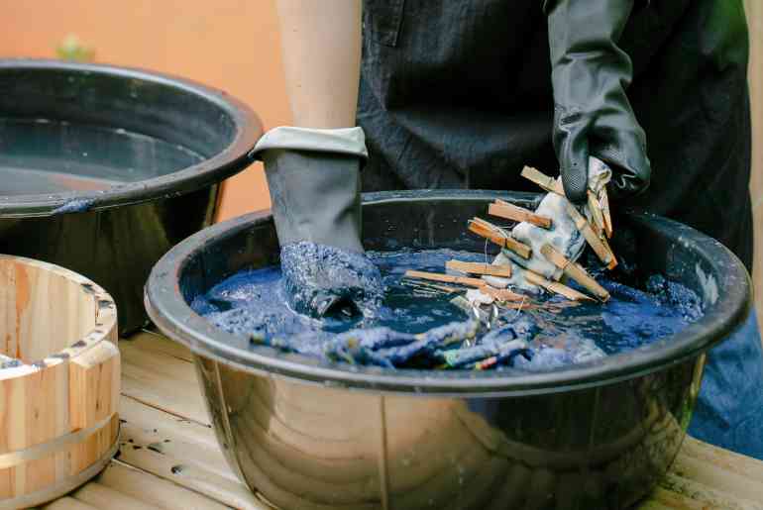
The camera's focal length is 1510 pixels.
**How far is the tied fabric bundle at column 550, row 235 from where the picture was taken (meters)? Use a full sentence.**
The depth at the tied fabric bundle at column 550, row 235 is 1.35 meters.

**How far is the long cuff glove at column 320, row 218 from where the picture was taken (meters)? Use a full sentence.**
The depth at the long cuff glove at column 320, row 218 is 1.34 meters.

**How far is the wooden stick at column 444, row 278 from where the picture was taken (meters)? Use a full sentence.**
The depth at the wooden stick at column 444, row 278 is 1.39 meters.

